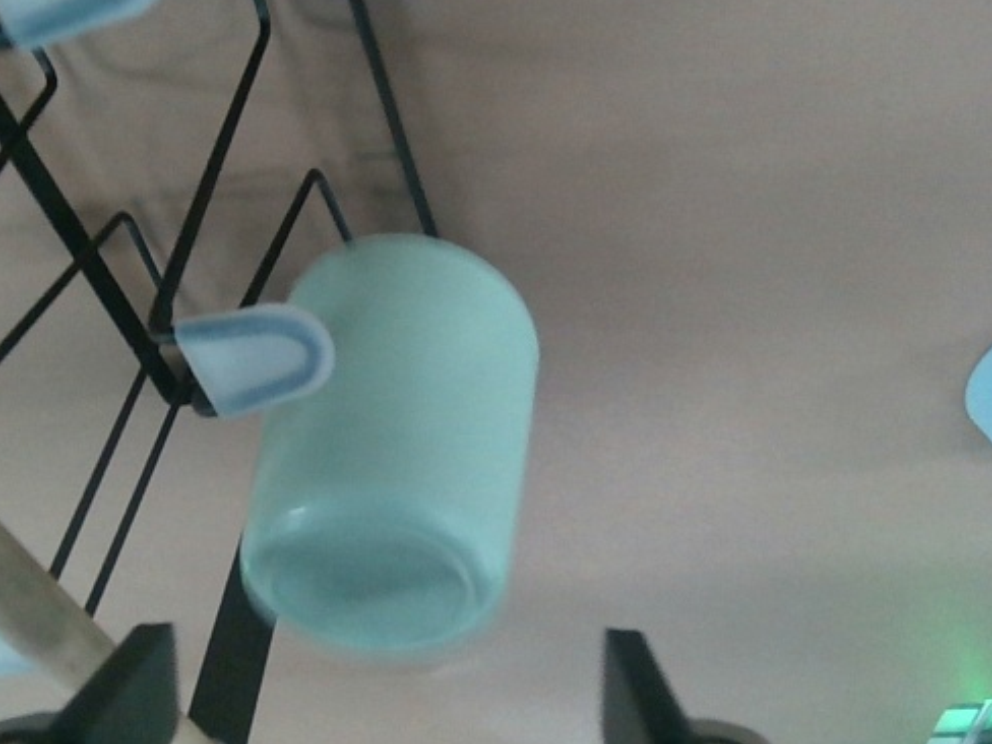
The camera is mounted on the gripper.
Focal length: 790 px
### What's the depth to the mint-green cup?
Its depth is about 6.7 inches.

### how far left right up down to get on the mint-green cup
The move is 0.1 inches left and 1.4 inches up.

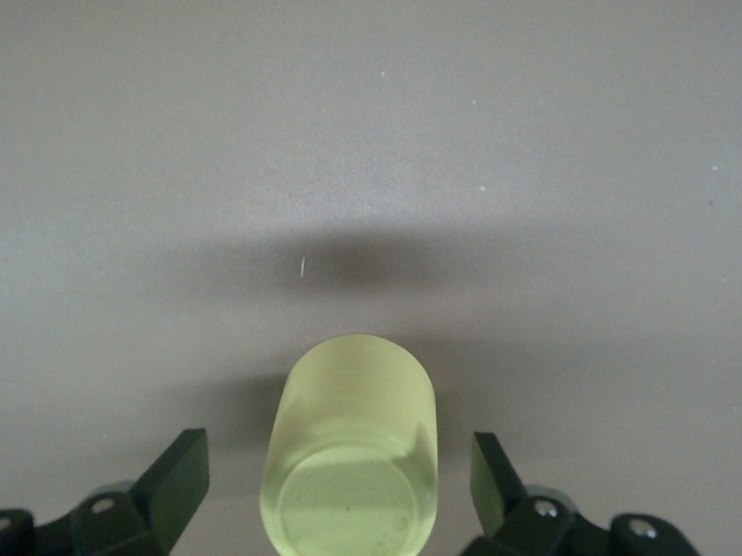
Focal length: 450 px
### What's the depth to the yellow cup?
Its depth is about 5.3 inches.

